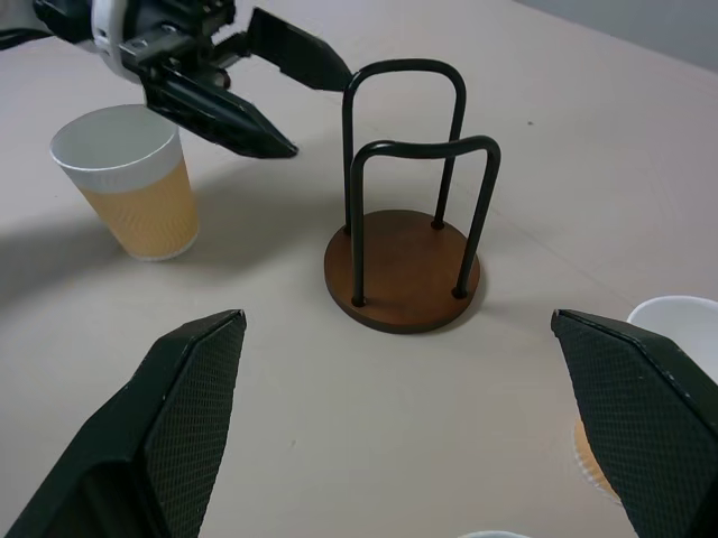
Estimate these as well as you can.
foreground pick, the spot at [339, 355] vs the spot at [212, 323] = spot at [212, 323]
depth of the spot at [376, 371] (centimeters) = 25
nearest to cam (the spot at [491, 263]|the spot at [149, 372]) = spot at [149, 372]
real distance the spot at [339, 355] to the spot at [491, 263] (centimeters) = 13
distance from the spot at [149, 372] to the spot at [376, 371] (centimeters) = 19
